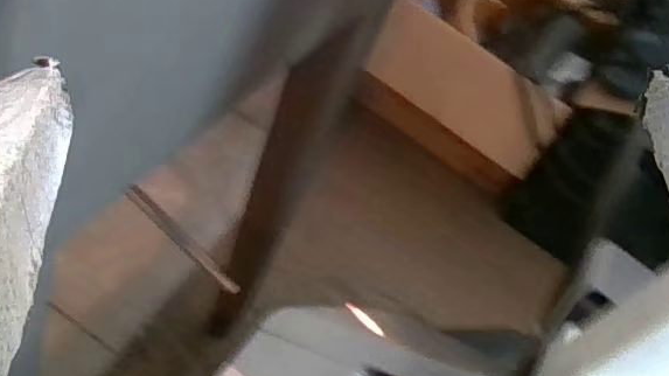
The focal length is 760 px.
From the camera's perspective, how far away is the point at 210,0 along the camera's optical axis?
290 millimetres

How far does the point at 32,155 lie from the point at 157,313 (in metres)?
0.84

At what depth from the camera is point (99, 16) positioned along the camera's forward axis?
0.23 metres

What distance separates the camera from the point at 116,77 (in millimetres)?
264

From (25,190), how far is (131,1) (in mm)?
152

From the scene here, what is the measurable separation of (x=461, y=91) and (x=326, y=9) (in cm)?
68.5

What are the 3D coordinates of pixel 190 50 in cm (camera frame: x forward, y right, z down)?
(30.6, -5.9, -5.6)

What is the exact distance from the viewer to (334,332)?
67.6 centimetres

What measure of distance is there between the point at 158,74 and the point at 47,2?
9.2 cm

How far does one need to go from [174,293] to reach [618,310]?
2.057 ft

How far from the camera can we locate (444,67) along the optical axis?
1.09 metres

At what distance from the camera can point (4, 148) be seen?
4.02 inches

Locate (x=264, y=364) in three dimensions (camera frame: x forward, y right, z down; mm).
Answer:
(640, -60, 145)

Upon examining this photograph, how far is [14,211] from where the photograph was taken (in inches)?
3.91

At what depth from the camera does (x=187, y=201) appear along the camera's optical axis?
103.1 centimetres

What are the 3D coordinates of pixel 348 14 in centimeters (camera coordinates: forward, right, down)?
(47.9, 0.8, -11.1)

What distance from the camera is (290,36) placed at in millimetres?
406
